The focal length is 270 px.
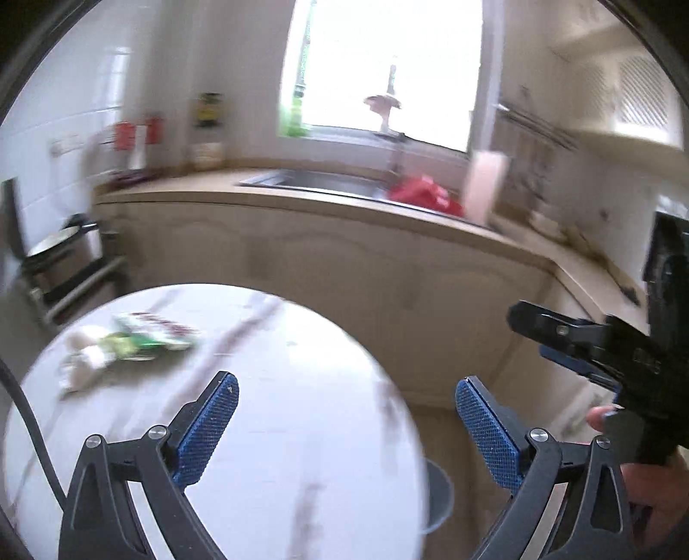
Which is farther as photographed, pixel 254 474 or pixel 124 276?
pixel 124 276

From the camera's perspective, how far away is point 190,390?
225 millimetres

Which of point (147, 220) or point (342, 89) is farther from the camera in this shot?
point (342, 89)

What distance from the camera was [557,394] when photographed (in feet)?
1.637

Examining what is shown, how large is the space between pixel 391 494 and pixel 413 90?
1349 millimetres

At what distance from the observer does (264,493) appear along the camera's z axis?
161mm

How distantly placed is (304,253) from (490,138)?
3.042ft

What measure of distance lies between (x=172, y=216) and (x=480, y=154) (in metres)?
1.053

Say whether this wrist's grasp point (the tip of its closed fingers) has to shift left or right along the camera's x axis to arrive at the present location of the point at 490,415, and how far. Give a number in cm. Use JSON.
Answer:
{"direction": "right", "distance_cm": 5.1}

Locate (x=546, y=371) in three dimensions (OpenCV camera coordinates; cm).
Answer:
(54.5, 19.0, 57.5)

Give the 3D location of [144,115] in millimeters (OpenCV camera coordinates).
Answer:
(-834, -778, 721)

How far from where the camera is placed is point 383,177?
3.538 ft

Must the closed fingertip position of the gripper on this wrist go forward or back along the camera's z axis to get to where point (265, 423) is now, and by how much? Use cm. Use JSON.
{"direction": "forward", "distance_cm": 8.2}

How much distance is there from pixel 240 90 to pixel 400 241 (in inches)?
42.07

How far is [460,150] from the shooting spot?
1.030 metres

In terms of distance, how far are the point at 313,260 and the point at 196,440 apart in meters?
0.714

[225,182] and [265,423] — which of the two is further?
[225,182]

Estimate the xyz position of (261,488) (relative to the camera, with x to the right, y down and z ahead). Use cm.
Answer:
(-6.0, 13.9, 16.4)

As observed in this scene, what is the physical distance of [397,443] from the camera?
0.211 meters

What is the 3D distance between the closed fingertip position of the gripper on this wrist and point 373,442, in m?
0.119

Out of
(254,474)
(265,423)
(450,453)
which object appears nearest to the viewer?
(254,474)

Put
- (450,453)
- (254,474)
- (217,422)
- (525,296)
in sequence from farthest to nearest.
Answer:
(450,453) → (525,296) → (254,474) → (217,422)

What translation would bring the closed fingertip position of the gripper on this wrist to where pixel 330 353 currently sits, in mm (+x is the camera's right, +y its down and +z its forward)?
(-14, 22, 162)

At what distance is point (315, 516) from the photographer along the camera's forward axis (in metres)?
0.152

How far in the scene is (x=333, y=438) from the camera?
0.688 ft

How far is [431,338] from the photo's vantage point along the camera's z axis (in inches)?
33.28

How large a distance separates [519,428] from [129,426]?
280 millimetres
